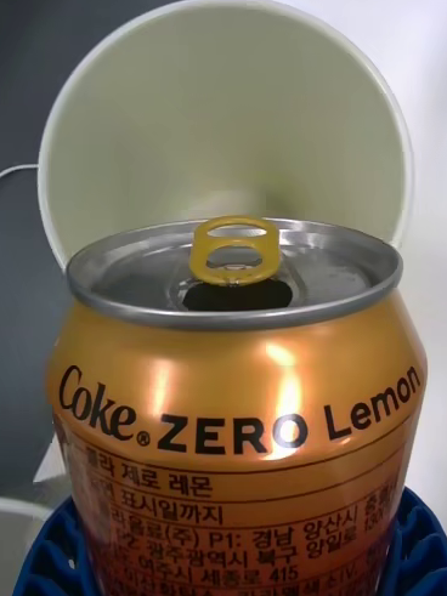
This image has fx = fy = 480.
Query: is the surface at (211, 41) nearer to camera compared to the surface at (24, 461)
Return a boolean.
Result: true
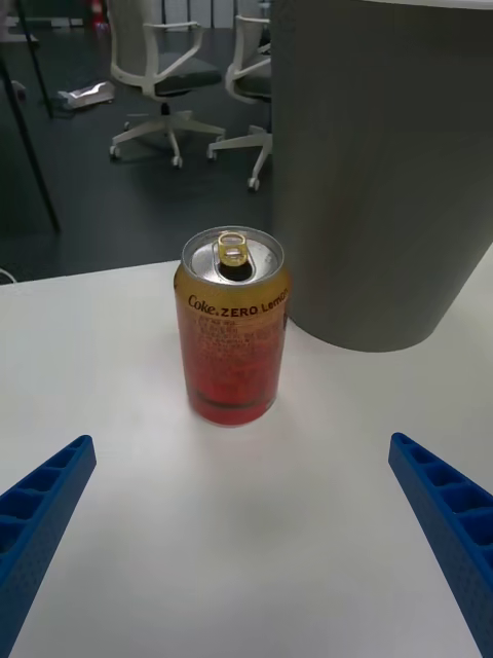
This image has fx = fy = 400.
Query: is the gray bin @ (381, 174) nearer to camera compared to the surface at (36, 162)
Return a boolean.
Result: true
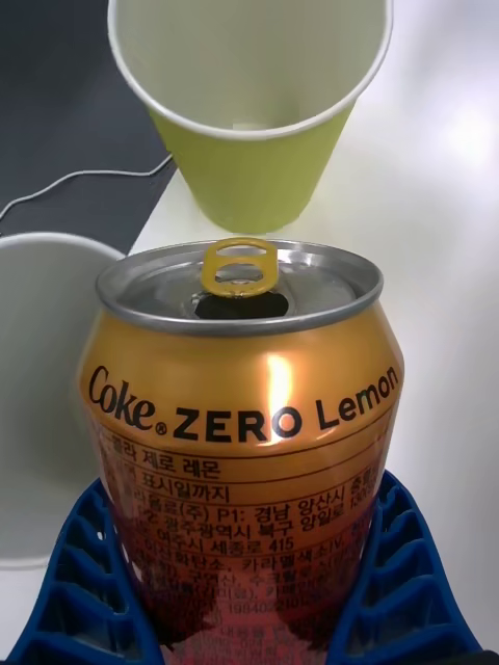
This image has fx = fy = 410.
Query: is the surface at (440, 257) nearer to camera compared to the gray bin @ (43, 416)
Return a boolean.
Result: false
